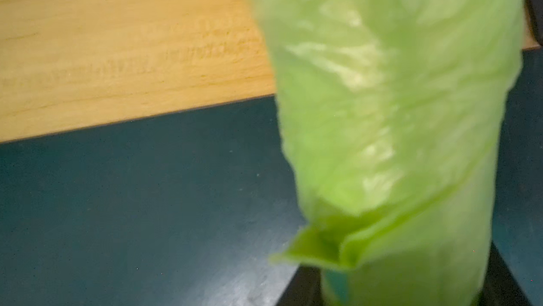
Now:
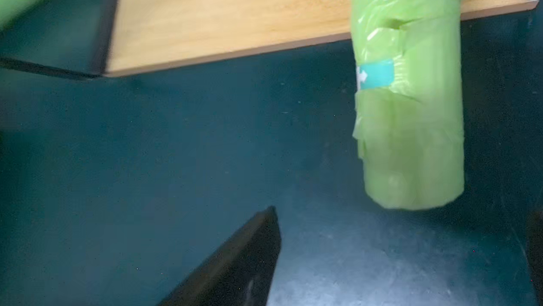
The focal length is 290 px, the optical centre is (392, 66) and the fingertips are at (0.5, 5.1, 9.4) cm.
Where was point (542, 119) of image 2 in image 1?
out of view
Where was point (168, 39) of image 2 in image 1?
[35, 100]
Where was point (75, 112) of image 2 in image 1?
out of view
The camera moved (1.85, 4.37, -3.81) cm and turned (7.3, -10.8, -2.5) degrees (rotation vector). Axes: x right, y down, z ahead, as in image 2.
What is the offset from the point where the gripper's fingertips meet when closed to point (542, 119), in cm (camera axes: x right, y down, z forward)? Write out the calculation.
Match in image 1: out of view, so can't triangulate
Depth by eye ≈ 15.3 cm
Right of the camera ≈ 7.9 cm
Down from the camera ≈ 2.6 cm
From the fingertips = (right, down, depth) - fingertips = (7.9, 2.6, 15.3) - (0.5, 5.1, 9.4) = (7.4, -2.5, 5.9) cm
Would the fingertips close on that exact spot? no
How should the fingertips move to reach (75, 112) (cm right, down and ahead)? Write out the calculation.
Match in image 1: out of view, so can't triangulate
Depth by eye ≈ 20.9 cm
Right of the camera ≈ -23.0 cm
Down from the camera ≈ 3.2 cm
From the fingertips = (right, down, depth) - fingertips = (-23.0, 3.2, 20.9) - (0.5, 5.1, 9.4) = (-23.5, -1.9, 11.5) cm
Would the fingertips close on that exact spot? no
